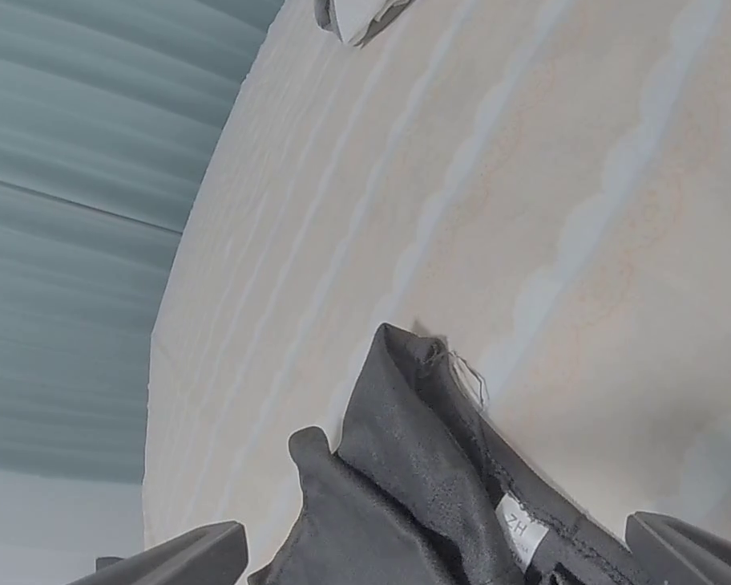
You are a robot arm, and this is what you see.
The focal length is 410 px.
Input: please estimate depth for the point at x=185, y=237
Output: 1.157 m.
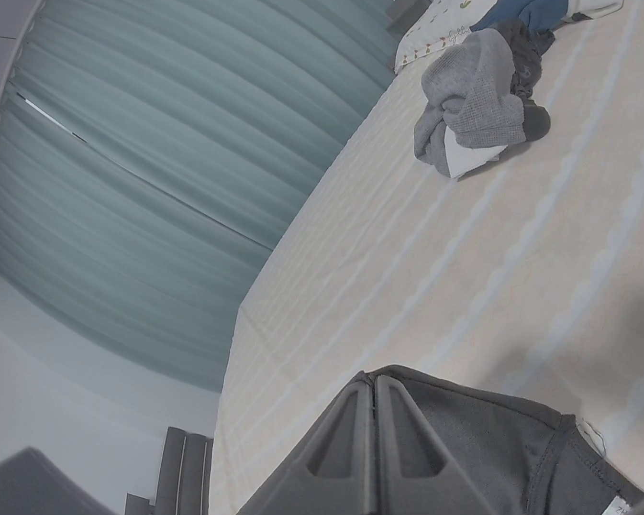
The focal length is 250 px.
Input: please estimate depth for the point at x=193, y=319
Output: 1.803 m.
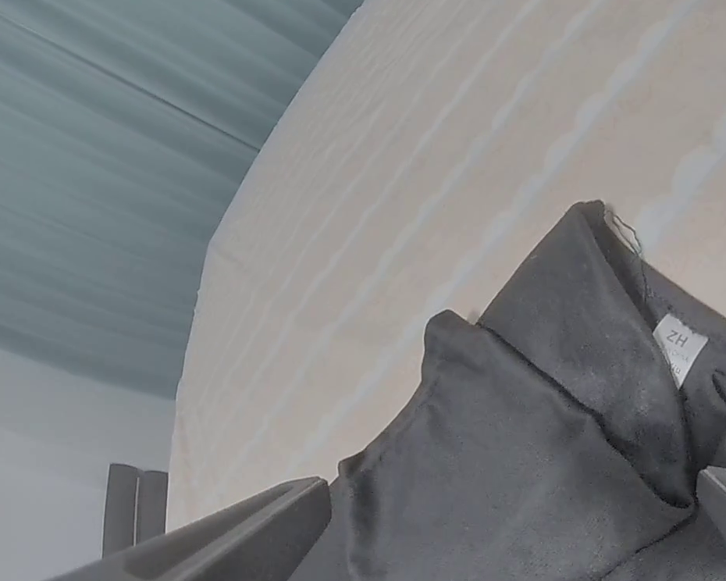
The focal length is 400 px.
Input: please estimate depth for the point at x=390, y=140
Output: 0.401 m.
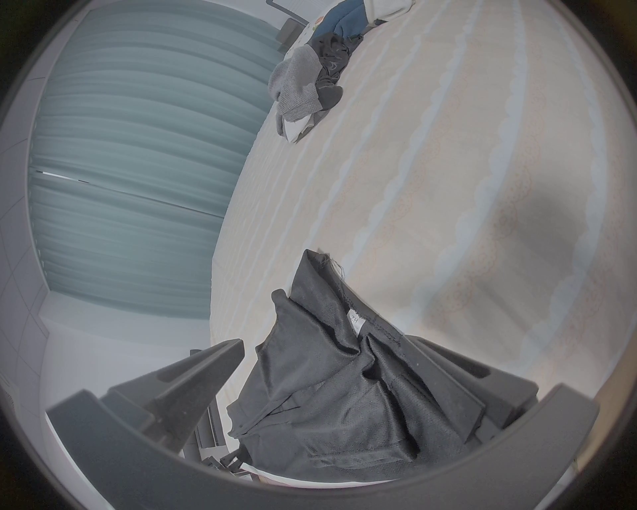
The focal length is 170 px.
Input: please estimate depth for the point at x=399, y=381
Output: 0.094 m.
